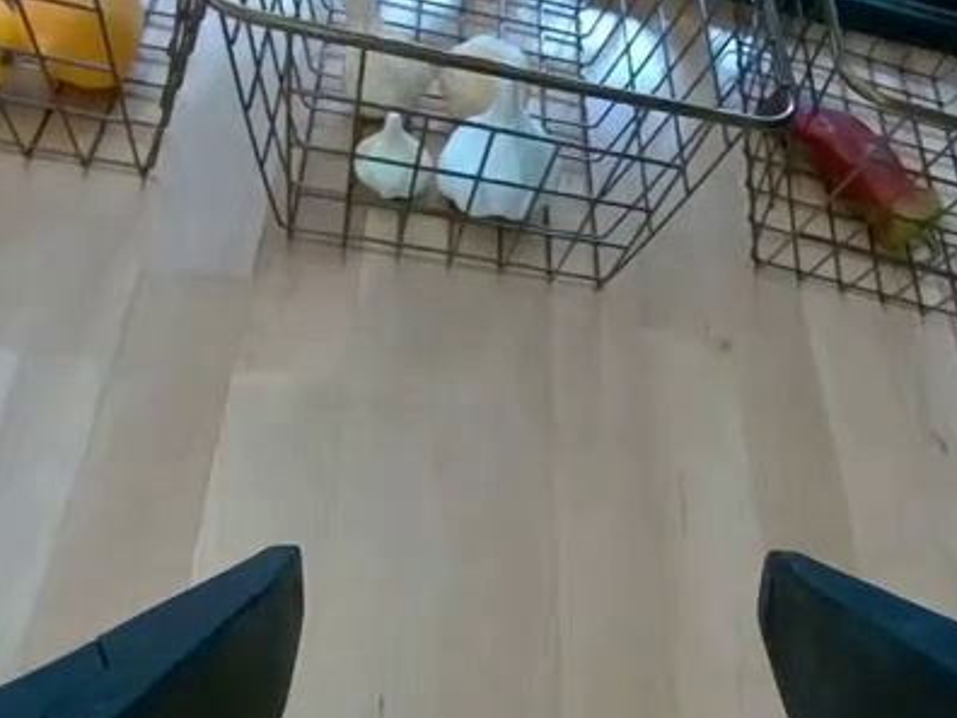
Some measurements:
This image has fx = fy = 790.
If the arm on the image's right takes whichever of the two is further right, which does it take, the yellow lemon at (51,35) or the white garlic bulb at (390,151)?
the white garlic bulb
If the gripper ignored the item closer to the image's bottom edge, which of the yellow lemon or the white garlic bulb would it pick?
the yellow lemon
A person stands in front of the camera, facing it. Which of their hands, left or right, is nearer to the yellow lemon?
right
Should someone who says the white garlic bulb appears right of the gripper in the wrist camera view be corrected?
yes
